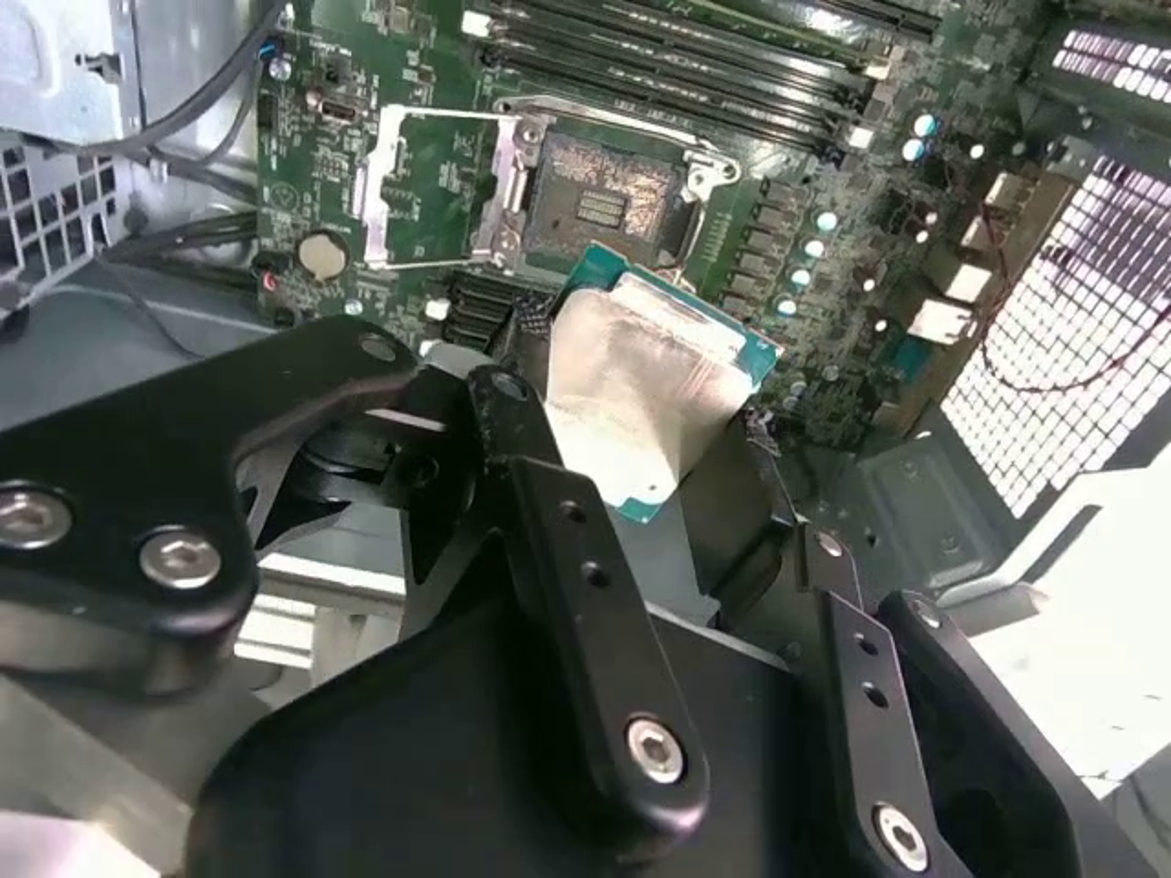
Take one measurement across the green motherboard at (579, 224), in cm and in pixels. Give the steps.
Physical size ≈ 30.0 cm
Edges: (260, 224), (961, 224)
Size in the image = 961 - 260 = 701 px
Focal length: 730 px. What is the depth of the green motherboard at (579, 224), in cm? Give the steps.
Depth = focal length × physical size / size in the image = 730 × 30.0 / 701 = 31.2 cm
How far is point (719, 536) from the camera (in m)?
0.136
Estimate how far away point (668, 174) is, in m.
0.296
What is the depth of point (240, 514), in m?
0.068
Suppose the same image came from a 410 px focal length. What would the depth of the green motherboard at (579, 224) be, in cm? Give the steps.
Depth = focal length × physical size / size in the image = 410 × 30.0 / 701 = 17.5 cm
